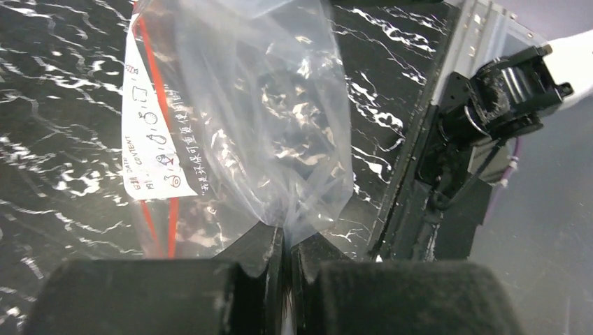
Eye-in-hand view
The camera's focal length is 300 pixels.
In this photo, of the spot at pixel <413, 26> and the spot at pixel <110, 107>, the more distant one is the spot at pixel <413, 26>.
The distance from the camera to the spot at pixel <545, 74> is 30.8 cm.
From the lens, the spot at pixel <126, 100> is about 35.7 cm away.
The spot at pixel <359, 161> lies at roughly 40.0 cm from the camera.
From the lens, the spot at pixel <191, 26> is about 38.4 cm away.
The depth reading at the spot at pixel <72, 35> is 37.0 cm.
